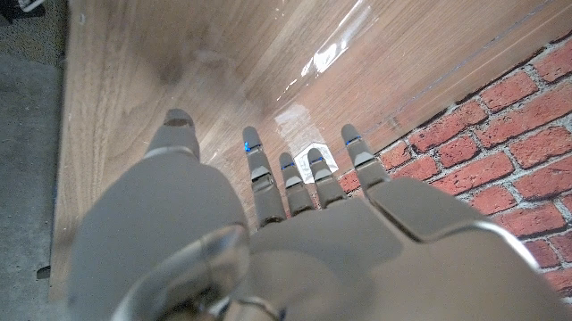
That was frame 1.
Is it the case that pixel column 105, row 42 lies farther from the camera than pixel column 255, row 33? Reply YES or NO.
NO
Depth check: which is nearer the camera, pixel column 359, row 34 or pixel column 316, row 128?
pixel column 359, row 34
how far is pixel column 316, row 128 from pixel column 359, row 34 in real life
around 14.7 cm
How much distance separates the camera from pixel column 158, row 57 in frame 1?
around 13.1 cm
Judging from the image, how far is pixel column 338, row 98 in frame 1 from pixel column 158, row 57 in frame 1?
around 21.5 cm
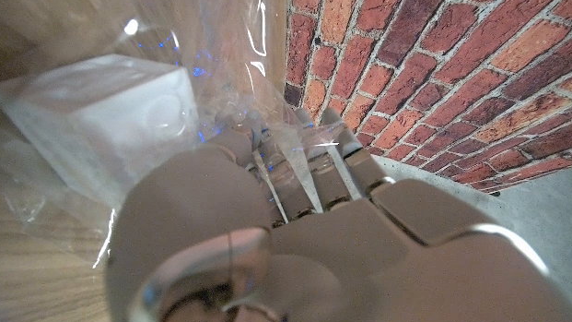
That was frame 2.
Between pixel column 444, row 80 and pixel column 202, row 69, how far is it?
around 51.6 cm
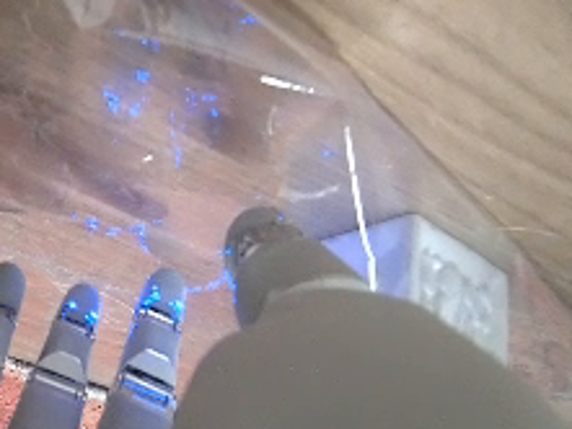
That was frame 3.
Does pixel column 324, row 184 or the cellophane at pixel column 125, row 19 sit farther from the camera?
pixel column 324, row 184
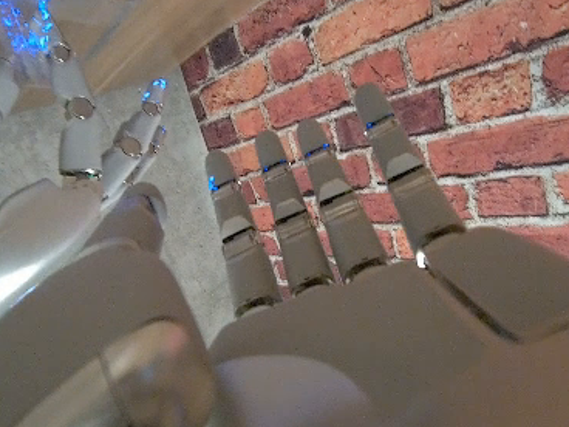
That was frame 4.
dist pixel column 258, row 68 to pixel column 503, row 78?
around 39.5 cm
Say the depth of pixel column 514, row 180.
around 46.8 cm
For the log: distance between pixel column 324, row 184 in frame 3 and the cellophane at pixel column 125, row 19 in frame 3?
around 7.2 cm
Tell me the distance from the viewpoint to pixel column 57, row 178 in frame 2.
around 11.0 cm
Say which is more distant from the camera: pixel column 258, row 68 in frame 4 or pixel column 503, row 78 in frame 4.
pixel column 258, row 68 in frame 4
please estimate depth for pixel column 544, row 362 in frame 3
around 29.5 cm
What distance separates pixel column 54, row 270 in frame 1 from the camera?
around 37.3 cm
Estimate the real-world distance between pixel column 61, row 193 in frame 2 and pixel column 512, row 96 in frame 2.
around 72.4 cm
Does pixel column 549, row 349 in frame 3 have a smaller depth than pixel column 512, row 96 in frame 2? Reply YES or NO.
YES
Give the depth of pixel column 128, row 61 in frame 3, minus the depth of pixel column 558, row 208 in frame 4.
-32.3 cm
